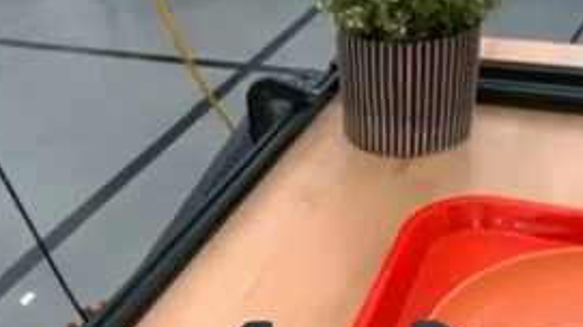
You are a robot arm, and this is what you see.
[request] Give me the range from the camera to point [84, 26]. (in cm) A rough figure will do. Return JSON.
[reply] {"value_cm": 373}
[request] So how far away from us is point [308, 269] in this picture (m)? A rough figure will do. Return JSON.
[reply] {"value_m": 0.55}
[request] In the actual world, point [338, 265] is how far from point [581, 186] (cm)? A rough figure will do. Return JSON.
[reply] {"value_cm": 23}
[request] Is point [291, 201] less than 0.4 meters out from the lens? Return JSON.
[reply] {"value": false}
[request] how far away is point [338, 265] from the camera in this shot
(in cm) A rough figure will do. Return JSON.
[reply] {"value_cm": 55}
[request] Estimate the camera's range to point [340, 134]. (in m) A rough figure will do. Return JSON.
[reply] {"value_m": 0.73}
